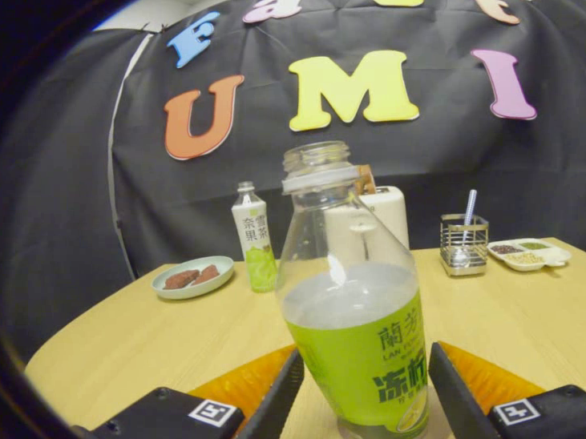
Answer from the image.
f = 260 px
> Could you tell me how far apart the bottle at (356, 305) and the wooden table at (570, 329) really are, in cm?
27.7cm
> which is deeper point (543, 314) or the wooden table at (570, 329)
Point (543, 314)
> The bottle at (356, 305) is how far from the camera, in cm?
9.2cm
> How far does the camera sit from point (416, 115), in cm?
55.0cm
